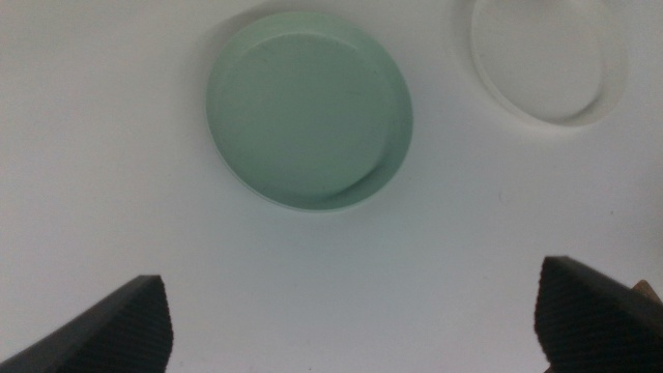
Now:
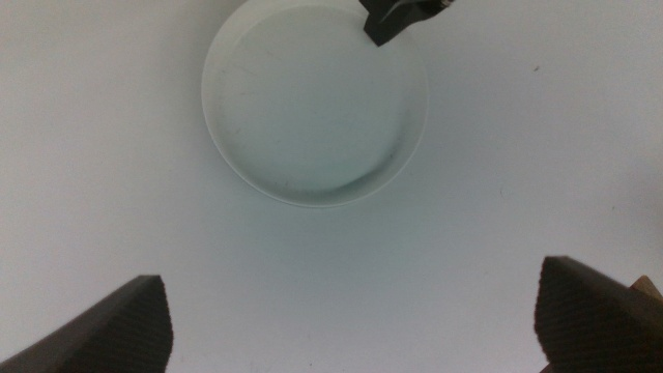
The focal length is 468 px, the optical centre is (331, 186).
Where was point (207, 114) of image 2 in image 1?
[208, 120]
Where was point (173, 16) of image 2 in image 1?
[175, 24]
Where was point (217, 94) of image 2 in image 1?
[217, 101]
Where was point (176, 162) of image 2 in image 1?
[177, 167]
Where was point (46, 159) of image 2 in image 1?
[49, 164]
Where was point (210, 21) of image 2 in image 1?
[211, 29]
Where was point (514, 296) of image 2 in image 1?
[512, 301]
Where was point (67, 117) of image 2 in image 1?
[71, 124]
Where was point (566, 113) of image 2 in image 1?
[563, 118]
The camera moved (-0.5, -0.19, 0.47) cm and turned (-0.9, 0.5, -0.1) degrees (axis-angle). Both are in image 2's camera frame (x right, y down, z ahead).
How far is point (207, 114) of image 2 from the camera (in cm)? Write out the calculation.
Same point in image 1: (208, 120)
Lens distortion: small
With the camera's turn undone = (208, 120) rotated by (0.9, -0.5, 0.1) degrees = (203, 112)
Shift in x = 203 − 207 = -4 px, too small to triangulate
Estimated depth ≈ 39.6 cm
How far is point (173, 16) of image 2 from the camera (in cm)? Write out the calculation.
Same point in image 1: (175, 24)
Lens distortion: small
With the camera's turn undone = (175, 24) rotated by (0.9, -0.5, 0.1) degrees = (170, 15)
Shift in x = 170 − 173 = -3 px, too small to triangulate
Estimated depth ≈ 41.7 cm
